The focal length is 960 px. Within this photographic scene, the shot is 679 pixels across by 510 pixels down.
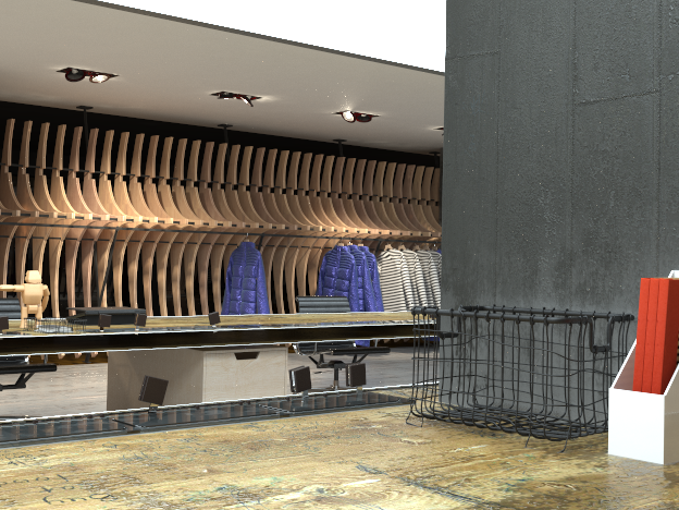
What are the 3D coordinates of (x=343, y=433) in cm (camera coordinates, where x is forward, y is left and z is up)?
(218, -1, -40)

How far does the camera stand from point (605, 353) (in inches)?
83.6

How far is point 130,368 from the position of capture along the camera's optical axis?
590 centimetres

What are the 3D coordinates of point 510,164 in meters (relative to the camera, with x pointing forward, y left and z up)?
(2.53, -0.45, 0.24)

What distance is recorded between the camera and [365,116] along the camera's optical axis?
1074cm

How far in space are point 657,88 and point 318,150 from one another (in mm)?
13303

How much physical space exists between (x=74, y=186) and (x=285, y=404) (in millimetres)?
8302

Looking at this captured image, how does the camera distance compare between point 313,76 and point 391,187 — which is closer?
point 313,76

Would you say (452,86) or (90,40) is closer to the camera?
(452,86)

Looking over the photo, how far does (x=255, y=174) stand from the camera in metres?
11.9

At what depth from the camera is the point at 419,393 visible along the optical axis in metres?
2.87

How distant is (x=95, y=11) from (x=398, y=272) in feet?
21.1

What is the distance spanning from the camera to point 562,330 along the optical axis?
2.40 metres

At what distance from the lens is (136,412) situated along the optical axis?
241cm

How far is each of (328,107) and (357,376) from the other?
7.75 m

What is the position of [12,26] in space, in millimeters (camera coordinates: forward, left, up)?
(6957, 2365, 1649)

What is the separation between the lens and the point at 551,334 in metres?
2.38

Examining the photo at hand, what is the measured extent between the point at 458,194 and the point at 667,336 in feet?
2.85

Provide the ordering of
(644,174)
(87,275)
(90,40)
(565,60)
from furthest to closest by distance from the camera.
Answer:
1. (87,275)
2. (90,40)
3. (565,60)
4. (644,174)

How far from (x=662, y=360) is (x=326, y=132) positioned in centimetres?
1049

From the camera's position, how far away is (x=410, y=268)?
40.3 feet

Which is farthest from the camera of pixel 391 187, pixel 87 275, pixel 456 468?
pixel 391 187

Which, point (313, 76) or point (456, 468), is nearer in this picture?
point (456, 468)
